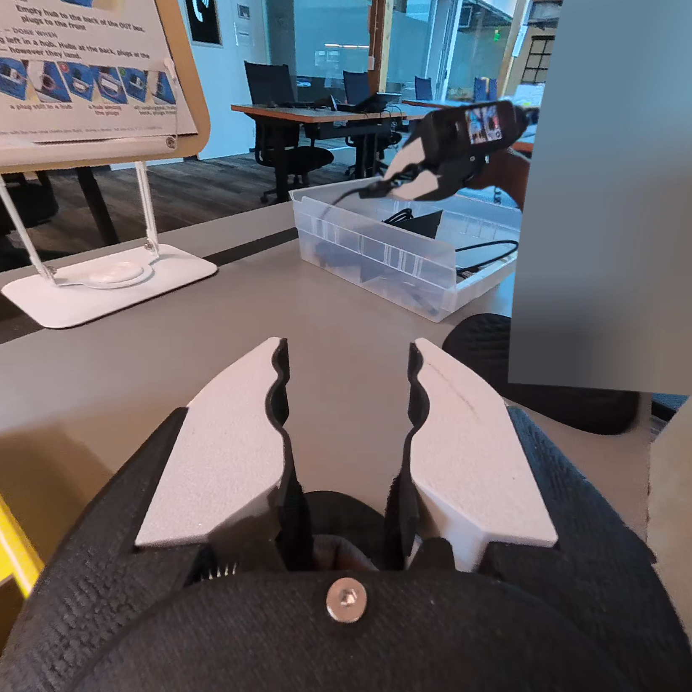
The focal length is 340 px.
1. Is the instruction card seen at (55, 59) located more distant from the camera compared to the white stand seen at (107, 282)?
nope
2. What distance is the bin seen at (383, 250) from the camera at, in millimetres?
434
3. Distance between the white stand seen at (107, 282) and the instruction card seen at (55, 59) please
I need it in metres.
0.225
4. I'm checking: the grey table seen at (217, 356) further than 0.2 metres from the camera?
yep
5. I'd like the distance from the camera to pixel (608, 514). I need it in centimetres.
6.2
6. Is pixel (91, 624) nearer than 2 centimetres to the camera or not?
nope
